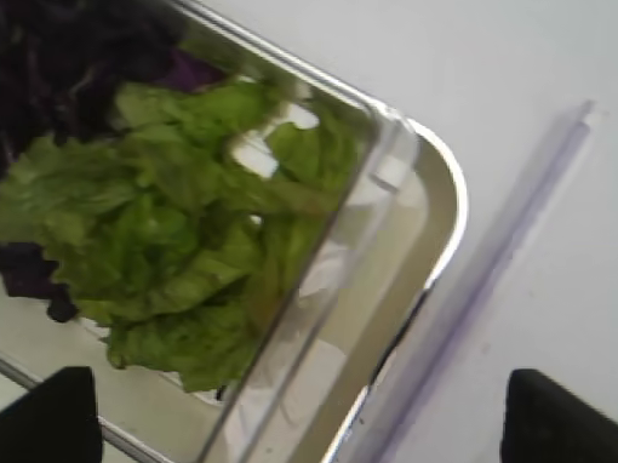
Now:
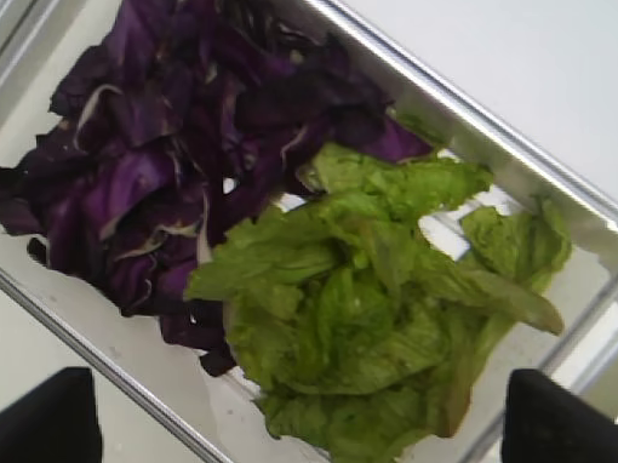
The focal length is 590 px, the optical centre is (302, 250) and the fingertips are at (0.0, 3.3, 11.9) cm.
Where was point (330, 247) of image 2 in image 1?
[130, 177]
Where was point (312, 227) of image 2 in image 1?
[90, 155]
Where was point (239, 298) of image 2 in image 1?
[40, 234]
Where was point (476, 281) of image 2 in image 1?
[275, 191]
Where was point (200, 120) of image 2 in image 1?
out of view
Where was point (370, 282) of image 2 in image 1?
[172, 205]
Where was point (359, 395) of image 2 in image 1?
[180, 313]
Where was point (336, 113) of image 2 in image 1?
[120, 50]
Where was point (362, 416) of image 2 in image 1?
[195, 335]
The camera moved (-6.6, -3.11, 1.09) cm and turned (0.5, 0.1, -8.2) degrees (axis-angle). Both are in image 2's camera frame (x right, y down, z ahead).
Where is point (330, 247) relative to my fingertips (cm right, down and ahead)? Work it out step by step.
Same point in image 1: (130, 177)
Lens distortion: small
With the camera's turn undone = (130, 177) rotated by (-0.5, -0.1, 8.2) degrees = (141, 158)
Parallax in x = 141 − 330 = -189 px
Pixels from centre = 141 − 302 = -161 px
Depth = (focal length × move right − pixels from centre × move ahead) / parallax = (590 × (-6.6) − (-161) × 1.09) / (-189) = (-3894 − (-175.49)) / (-189) = -3718.51 / (-189) = 19.7 cm
Right of the camera = (x − centre x) × depth / focal length = (330 − 302) × 19.7 / 590 = 0.9 cm
Down from the camera = (y − centre y) × depth / focal length = (247 − 250) × 19.7 / 590 = -0.1 cm
Offset = (right, down, depth) − fingertips = (0.9, -0.1, 19.7) − (0.0, 3.3, 11.9) = (0.9, -3.4, 7.8) cm
If I closed now, would that point be between the fingertips? no
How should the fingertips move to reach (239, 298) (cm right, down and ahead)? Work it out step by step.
Same point in image 1: (40, 234)
Lens distortion: small
With the camera's turn undone = (40, 234) rotated by (-0.5, -0.1, 8.2) degrees = (43, 202)
Parallax in x = 43 − 239 = -196 px
Pixels from centre = 43 − 302 = -259 px
Depth = (focal length × move right − pixels from centre × move ahead) / parallax = (590 × (-6.6) − (-259) × 1.09) / (-196) = (-3894 − (-282.31)) / (-196) = -3611.69 / (-196) = 18.4 cm
Right of the camera = (x − centre x) × depth / focal length = (239 − 302) × 18.4 / 590 = -2.0 cm
Down from the camera = (y − centre y) × depth / focal length = (298 − 250) × 18.4 / 590 = 1.5 cm
Offset = (right, down, depth) − fingertips = (-2.0, 1.5, 18.4) − (0.0, 3.3, 11.9) = (-2.0, -1.8, 6.5) cm
If I closed now, would that point be between the fingertips? no
